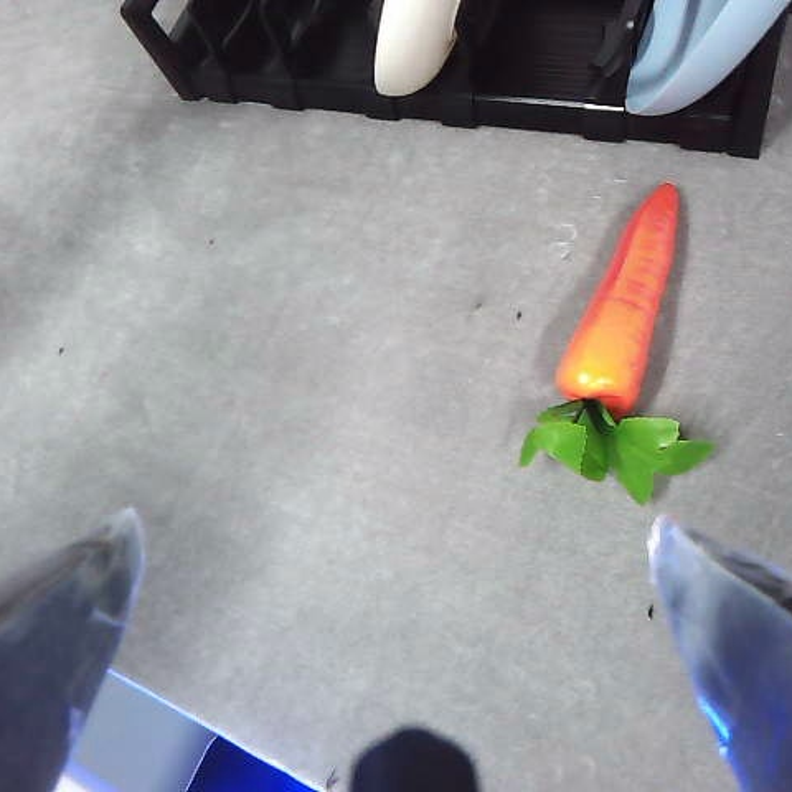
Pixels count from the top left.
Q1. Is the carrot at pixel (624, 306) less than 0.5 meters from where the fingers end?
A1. yes

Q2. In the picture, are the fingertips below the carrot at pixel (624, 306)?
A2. yes

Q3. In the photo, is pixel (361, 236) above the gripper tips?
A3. yes

